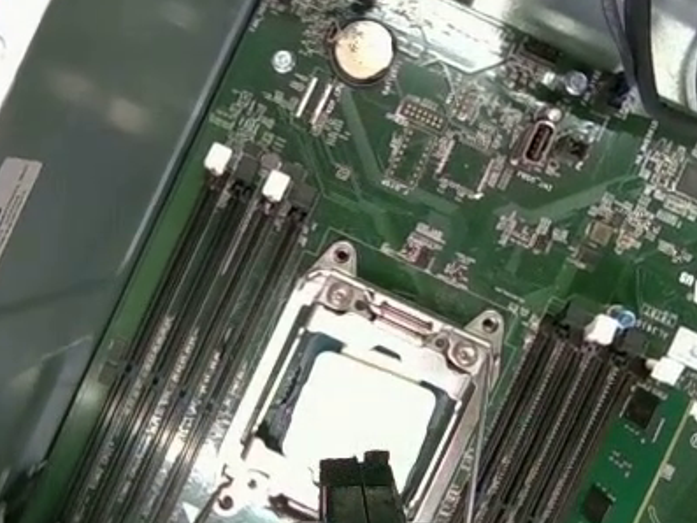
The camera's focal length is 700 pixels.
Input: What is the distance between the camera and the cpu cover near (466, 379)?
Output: About 9.3 inches.
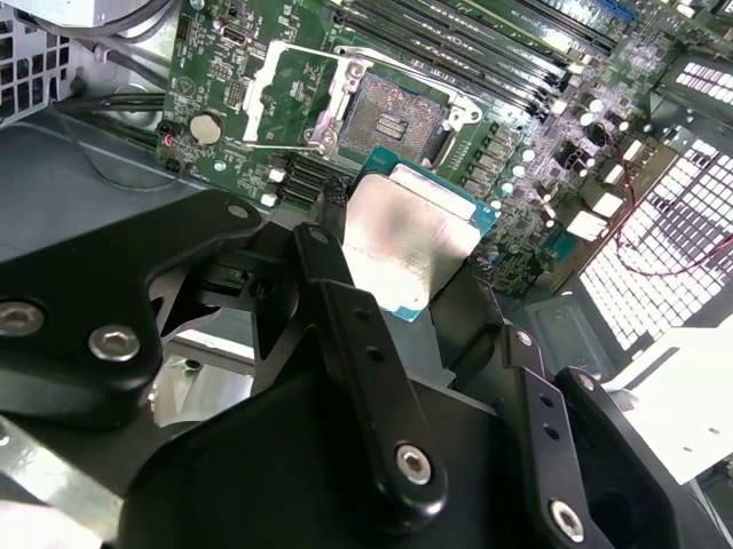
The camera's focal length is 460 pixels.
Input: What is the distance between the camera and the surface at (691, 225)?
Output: About 9.9 inches.
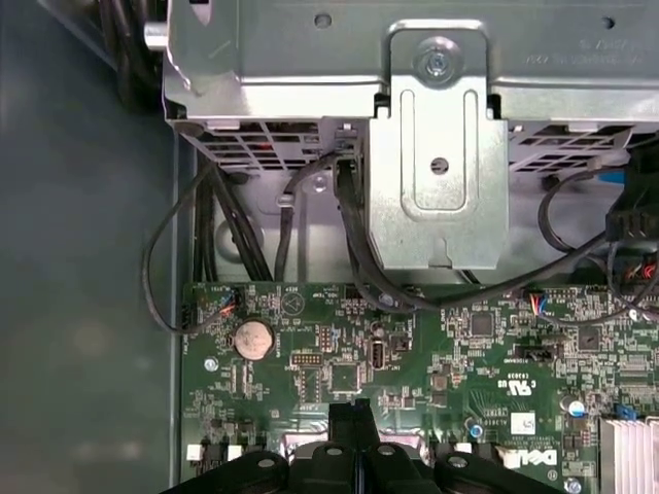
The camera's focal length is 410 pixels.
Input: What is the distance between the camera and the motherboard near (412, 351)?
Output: About 8.7 inches.
